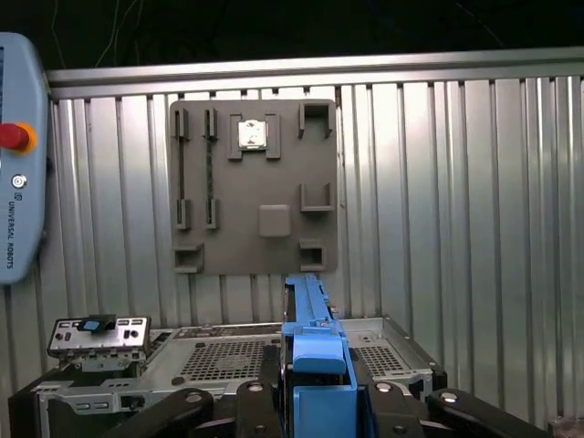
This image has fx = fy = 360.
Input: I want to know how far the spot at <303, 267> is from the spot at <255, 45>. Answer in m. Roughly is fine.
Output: Approximately 1.11 metres.
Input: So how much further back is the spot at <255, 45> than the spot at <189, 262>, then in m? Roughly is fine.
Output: Depth difference is 0.85 metres.
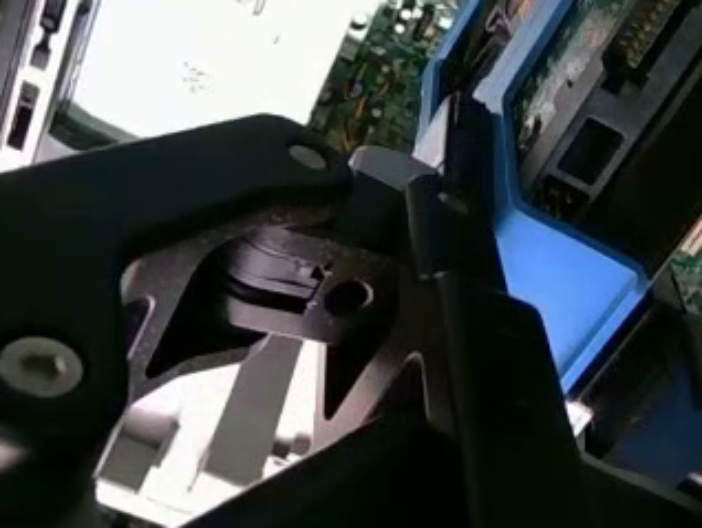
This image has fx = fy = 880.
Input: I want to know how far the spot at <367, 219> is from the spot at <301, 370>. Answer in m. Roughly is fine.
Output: Approximately 0.45 metres.
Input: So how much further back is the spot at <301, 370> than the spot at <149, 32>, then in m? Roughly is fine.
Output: Depth difference is 0.26 metres.
